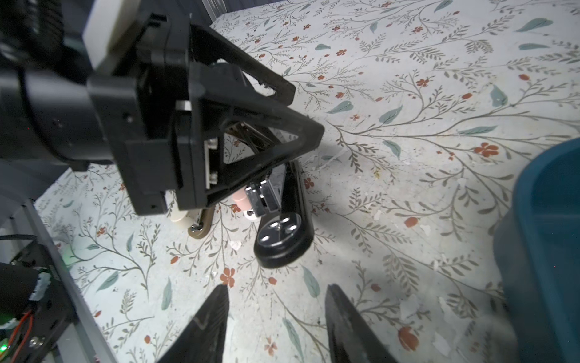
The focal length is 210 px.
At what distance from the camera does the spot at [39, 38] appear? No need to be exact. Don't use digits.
seven centimetres

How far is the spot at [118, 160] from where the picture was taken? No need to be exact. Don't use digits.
seven centimetres

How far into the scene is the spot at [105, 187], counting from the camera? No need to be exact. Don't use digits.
thirty-six centimetres

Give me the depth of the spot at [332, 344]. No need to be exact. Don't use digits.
nine centimetres

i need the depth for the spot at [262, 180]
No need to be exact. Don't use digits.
thirteen centimetres

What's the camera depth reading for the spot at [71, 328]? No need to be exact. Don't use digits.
twenty-three centimetres

